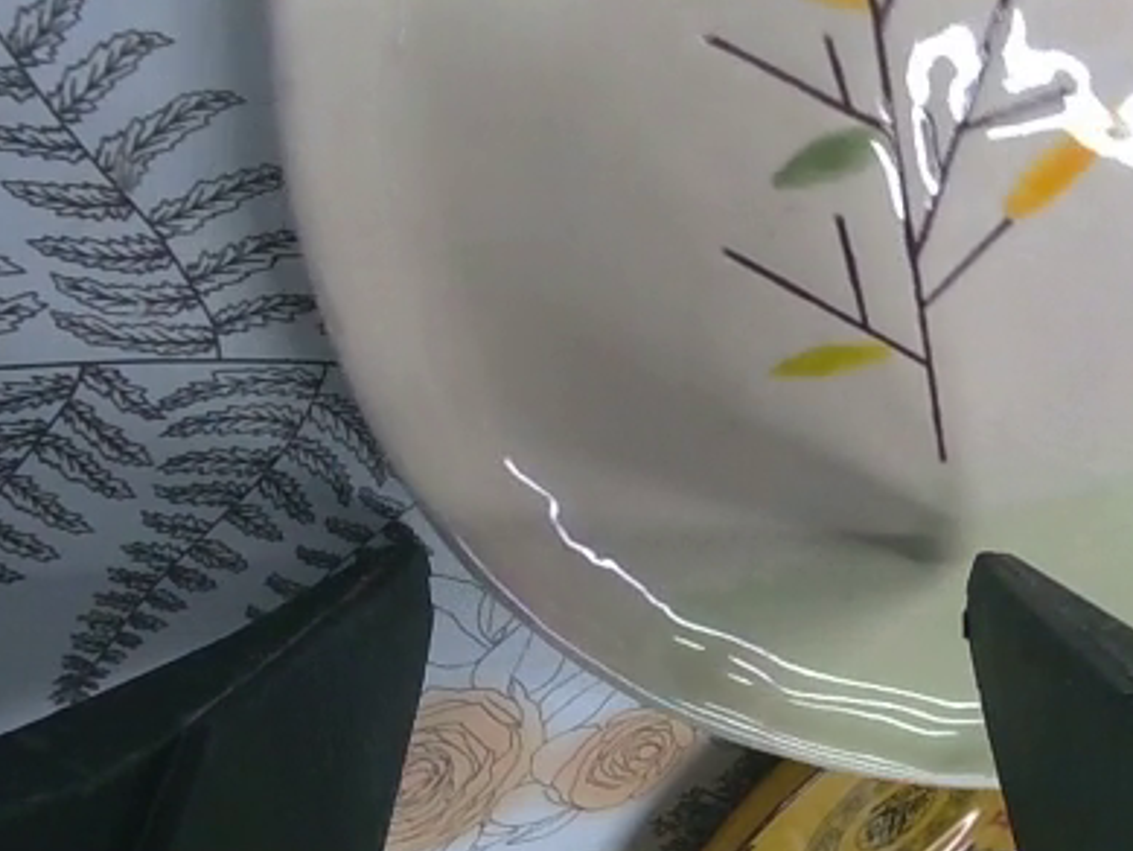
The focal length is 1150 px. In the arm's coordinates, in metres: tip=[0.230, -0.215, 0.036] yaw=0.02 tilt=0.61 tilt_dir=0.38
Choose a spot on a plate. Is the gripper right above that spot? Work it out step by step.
Plate: pixel (860, 158)
Where the gripper would land: (684, 565)
Offset right in the image ≈ 0.022 m
Offset up in the image ≈ 0.053 m
Image right, in the arm's axes = (cos(yaw), sin(yaw)) = (cos(0.02), sin(0.02)) = (1.000, 0.020)
Image up, in the arm's axes = (-sin(yaw), cos(yaw)) = (-0.020, 1.000)
Move = offset right × image right + offset up × image up = 0.022 × (1.000, 0.020) + 0.053 × (-0.020, 1.000) = (0.021, 0.053) m
Goal = tip + move = (0.230, -0.215) + (0.021, 0.053) = (0.251, -0.162) m
Distance to move = √(0.021² + 0.053²) = 0.057 m
Lined up (within 0.02 m)? 0.057 ≥ 0.02, so no
